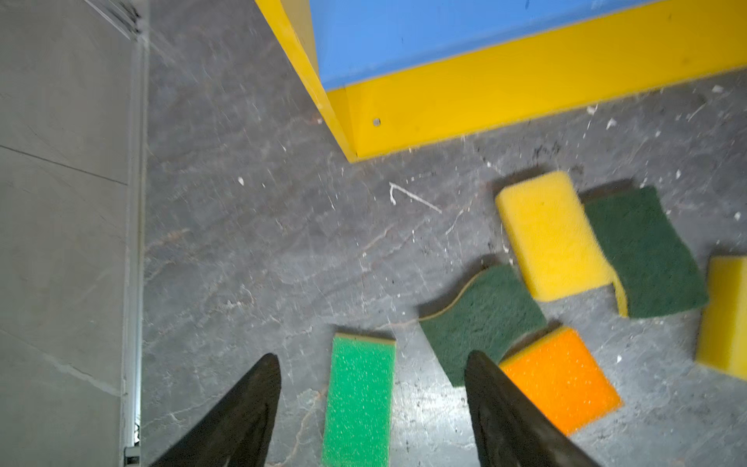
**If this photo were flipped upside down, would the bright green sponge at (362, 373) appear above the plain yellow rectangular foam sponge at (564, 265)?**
yes

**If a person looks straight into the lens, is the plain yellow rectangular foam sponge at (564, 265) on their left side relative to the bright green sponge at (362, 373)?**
yes

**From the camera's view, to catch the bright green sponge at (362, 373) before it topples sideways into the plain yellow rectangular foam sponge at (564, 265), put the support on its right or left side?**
right

